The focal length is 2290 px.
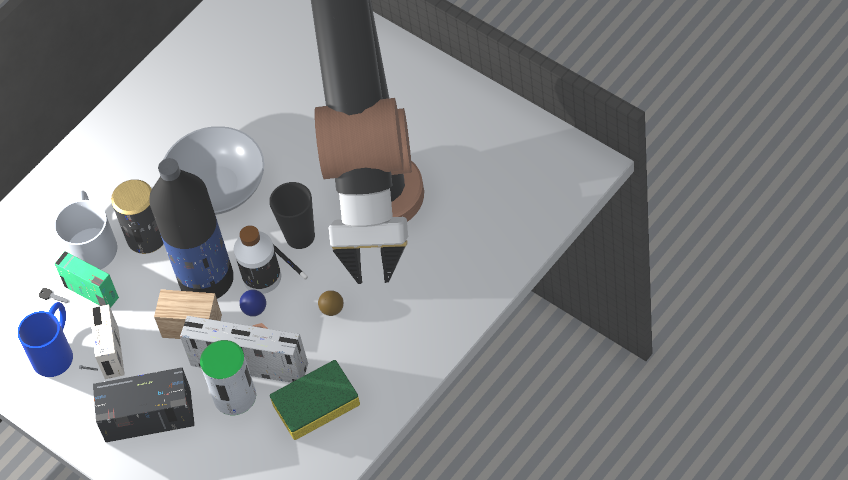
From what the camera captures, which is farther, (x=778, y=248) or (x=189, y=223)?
(x=778, y=248)

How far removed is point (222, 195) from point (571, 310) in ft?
2.725

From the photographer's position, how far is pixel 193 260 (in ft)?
11.411

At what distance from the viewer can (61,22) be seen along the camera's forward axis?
376.7 centimetres

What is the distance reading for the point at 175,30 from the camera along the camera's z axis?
3881 mm

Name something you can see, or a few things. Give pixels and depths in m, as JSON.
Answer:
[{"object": "bowl", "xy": [221, 164], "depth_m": 3.715}]

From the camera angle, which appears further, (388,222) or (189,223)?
(189,223)

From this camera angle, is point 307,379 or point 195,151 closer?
point 307,379

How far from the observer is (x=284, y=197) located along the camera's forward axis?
11.736 feet

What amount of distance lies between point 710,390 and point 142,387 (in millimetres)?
1172

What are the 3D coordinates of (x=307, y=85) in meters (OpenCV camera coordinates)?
(-0.193, -0.256, 3.790)

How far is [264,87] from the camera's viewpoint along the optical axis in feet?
12.457

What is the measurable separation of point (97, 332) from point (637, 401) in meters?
1.104

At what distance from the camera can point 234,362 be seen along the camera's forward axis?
3.373m

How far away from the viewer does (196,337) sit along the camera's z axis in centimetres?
343.9

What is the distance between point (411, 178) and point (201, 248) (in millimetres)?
375

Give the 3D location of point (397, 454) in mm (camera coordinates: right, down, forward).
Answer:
(-48, 387, 4119)

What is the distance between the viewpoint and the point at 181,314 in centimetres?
349.6
